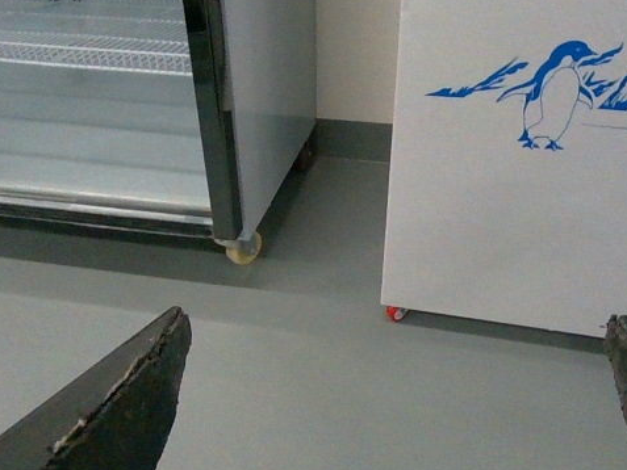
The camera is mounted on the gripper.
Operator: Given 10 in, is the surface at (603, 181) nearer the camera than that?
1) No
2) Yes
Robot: 1
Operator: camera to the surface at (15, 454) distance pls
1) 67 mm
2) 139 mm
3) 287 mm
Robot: 1
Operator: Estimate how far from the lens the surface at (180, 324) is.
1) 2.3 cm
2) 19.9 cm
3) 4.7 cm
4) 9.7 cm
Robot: 4
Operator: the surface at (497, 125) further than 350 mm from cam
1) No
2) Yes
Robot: 2
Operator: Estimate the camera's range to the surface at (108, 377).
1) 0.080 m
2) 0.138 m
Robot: 1
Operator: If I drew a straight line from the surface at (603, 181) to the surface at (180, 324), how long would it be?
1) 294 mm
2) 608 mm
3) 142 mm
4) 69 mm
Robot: 2
